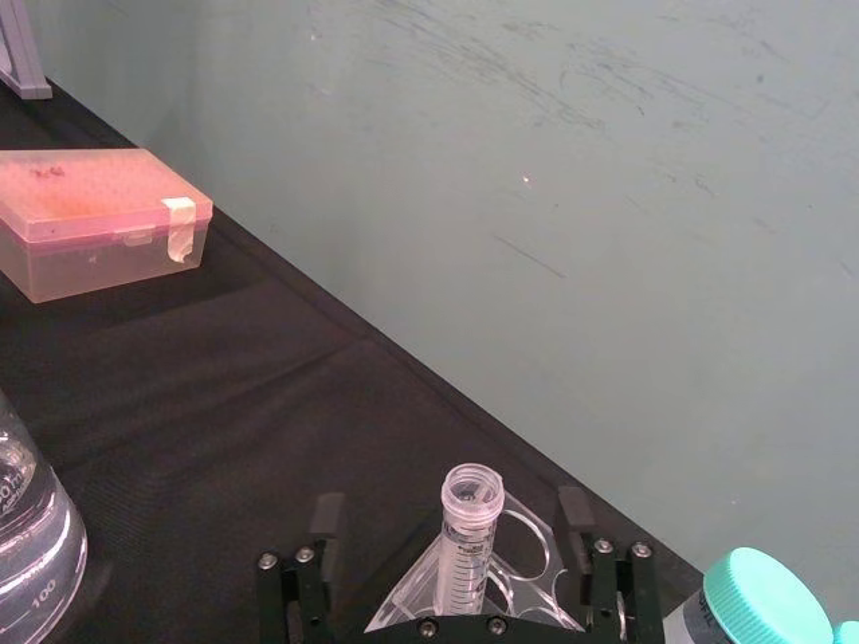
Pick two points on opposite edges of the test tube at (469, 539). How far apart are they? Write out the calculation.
Physical size: about 1.5 cm
Edge pixels: (441, 538), (493, 541)
Size in the image = sqrt((493 - 441)^2 + (541 - 538)^2) = 52 px
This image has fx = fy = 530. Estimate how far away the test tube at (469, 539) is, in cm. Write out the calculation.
Distance from the camera = focal length * physical size / size in the image = 530 * 1.5 / 52 = 15.3 cm
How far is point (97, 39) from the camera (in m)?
0.98
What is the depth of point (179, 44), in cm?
87.6
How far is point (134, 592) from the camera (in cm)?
21.8
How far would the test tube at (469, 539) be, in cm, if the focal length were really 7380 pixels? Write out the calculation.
Distance from the camera = focal length * physical size / size in the image = 7380 * 1.5 / 52 = 212.9 cm
